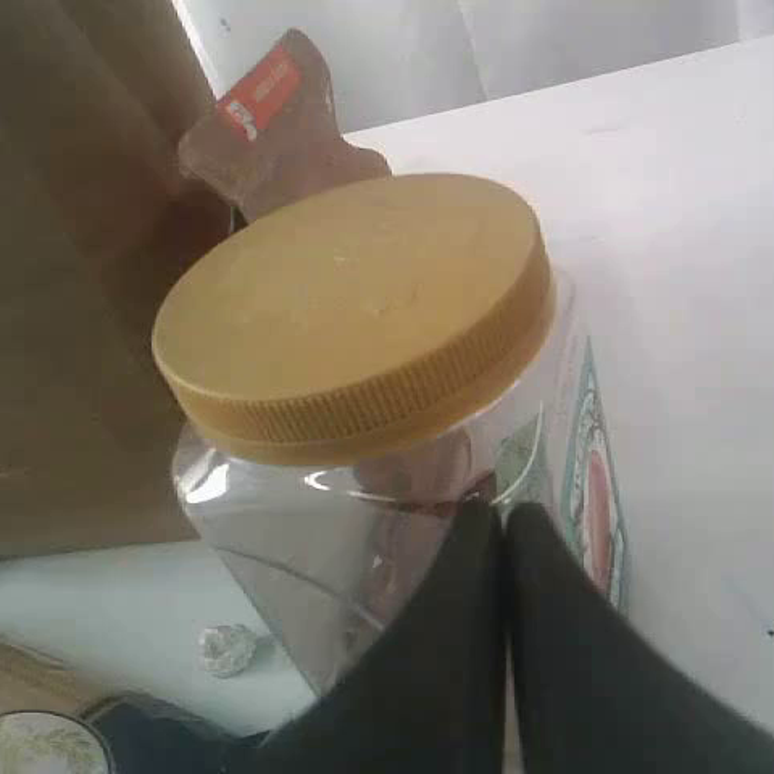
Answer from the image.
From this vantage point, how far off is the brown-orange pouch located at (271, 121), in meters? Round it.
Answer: 0.27 meters.
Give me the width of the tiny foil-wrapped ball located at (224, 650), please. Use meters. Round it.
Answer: 0.02 meters.
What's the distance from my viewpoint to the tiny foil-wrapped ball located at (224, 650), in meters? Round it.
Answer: 0.32 meters.
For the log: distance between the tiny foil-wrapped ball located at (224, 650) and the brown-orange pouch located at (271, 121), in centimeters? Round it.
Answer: 20 centimeters.
